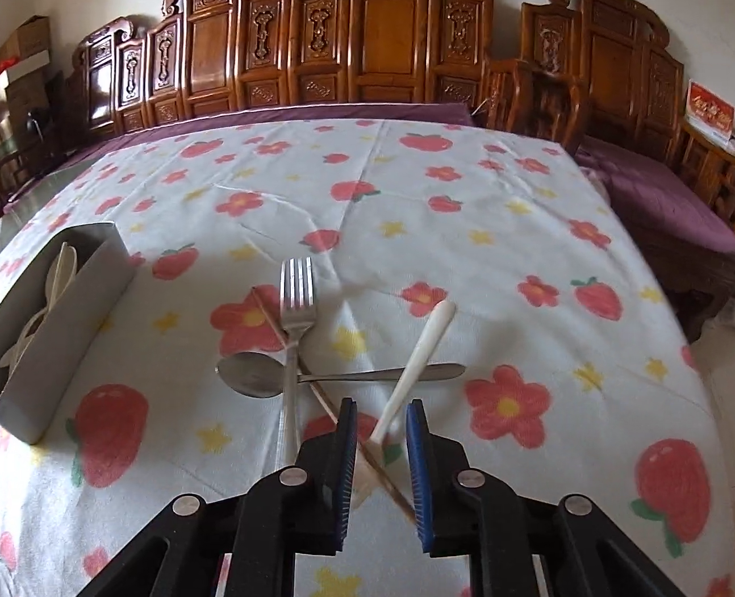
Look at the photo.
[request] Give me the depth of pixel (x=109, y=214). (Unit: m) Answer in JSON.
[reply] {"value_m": 0.389}
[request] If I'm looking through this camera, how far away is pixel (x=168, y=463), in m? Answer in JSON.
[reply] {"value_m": 0.165}
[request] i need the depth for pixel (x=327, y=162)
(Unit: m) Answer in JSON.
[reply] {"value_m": 0.430}
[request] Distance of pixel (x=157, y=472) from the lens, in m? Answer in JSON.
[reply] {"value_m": 0.160}
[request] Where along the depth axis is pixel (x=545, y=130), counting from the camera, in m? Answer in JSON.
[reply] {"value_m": 0.749}
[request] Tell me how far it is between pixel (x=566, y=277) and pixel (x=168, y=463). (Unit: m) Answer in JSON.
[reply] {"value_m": 0.329}
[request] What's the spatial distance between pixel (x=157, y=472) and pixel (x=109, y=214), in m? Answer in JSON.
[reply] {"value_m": 0.402}
